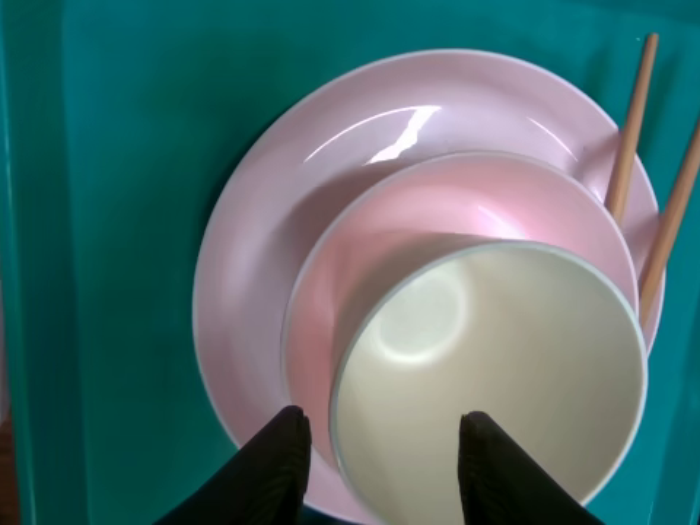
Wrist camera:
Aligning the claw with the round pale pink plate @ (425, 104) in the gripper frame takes 1 in to the right and 2 in up.
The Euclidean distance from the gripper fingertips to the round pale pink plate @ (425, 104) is 5 in.
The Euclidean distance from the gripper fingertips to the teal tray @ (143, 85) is 5 in.
